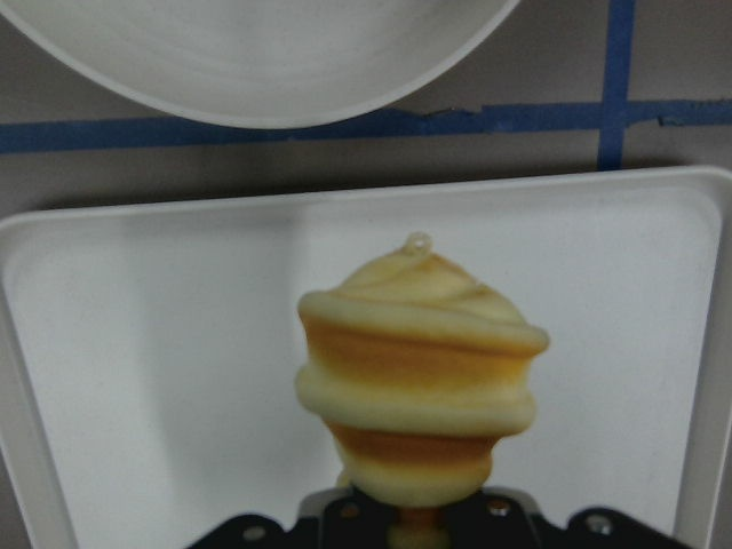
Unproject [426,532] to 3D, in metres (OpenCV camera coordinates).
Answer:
(0.012, 0.052, 0.108)

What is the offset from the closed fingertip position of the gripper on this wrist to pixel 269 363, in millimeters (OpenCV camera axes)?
(-52, -21, 58)

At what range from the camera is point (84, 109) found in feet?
0.601

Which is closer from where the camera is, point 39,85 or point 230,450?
point 39,85

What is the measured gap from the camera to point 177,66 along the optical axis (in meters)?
0.170

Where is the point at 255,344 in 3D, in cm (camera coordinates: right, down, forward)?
(-4.6, 2.8, 21.5)

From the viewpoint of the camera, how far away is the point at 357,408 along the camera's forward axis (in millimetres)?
108

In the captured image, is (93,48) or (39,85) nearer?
(93,48)

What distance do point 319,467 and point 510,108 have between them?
0.170m

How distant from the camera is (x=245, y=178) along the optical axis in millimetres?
196

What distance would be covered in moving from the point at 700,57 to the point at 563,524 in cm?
21.5

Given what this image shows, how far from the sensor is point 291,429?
0.752ft

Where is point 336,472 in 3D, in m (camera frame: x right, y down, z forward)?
(-0.014, 0.089, 0.238)

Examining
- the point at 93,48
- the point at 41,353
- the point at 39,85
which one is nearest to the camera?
the point at 93,48

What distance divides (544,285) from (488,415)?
12.3 cm

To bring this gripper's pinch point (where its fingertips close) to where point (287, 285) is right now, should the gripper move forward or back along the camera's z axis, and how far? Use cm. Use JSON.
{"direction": "forward", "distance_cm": 4.9}

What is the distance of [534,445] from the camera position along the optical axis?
0.802 ft

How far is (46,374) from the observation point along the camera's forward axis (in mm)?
210

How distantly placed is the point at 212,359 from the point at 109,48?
0.118m

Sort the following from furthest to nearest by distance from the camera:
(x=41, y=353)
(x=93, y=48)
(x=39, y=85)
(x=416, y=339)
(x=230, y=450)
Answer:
(x=230, y=450) > (x=41, y=353) > (x=39, y=85) > (x=93, y=48) > (x=416, y=339)

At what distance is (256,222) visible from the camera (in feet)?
0.655

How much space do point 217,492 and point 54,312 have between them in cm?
10.3

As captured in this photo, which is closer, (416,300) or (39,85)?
(416,300)

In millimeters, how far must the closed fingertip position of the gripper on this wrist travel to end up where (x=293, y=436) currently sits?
84

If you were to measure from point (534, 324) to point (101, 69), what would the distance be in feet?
0.600

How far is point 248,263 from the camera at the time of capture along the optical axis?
0.671 ft

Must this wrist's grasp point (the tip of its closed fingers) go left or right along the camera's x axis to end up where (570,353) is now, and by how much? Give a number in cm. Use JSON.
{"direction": "right", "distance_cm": 7.6}
